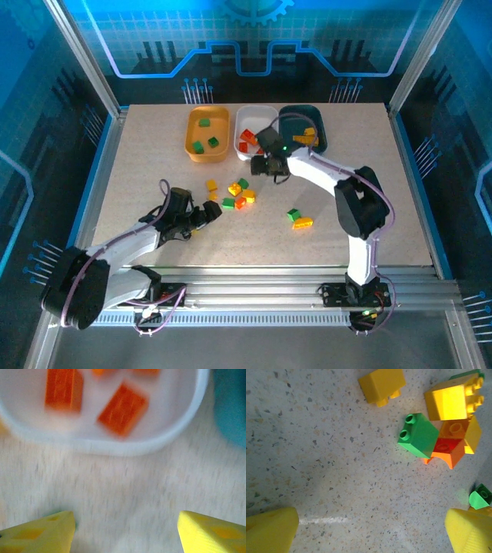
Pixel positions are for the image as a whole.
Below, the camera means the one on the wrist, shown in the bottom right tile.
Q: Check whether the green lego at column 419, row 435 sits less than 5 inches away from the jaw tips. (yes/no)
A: yes
